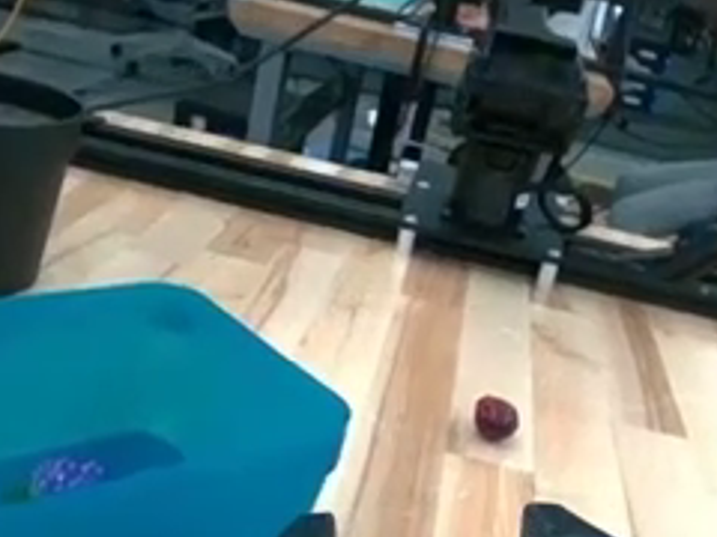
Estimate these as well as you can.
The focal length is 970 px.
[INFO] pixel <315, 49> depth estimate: 214.6 cm
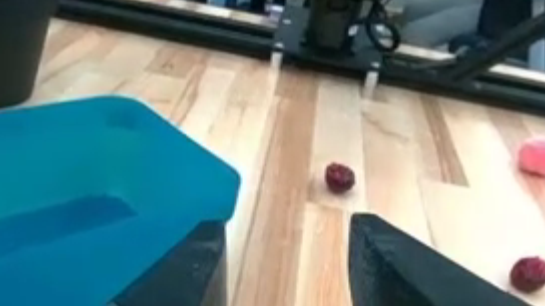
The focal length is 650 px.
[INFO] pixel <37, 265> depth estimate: 26.2 cm
